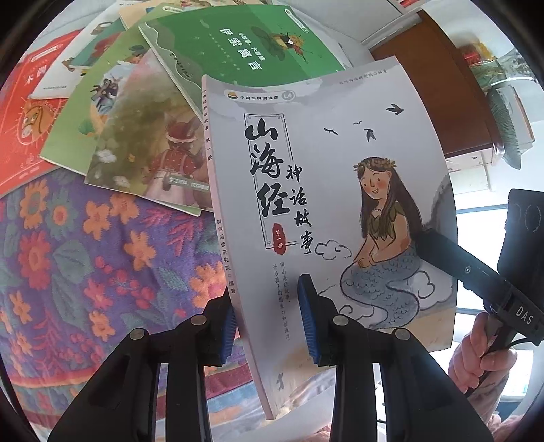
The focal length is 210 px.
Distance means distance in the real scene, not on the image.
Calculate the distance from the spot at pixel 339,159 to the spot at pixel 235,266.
Approximately 9.8cm
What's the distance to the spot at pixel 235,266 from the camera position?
Approximately 10.2cm
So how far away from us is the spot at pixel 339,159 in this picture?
Approximately 13.4cm
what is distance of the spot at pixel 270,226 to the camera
Approximately 11.5cm
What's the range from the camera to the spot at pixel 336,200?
Approximately 13.1cm
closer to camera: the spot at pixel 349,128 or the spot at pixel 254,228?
The spot at pixel 254,228
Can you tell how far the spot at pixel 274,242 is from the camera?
Approximately 11.5cm
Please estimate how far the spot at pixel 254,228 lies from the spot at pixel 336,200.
Approximately 5.9cm
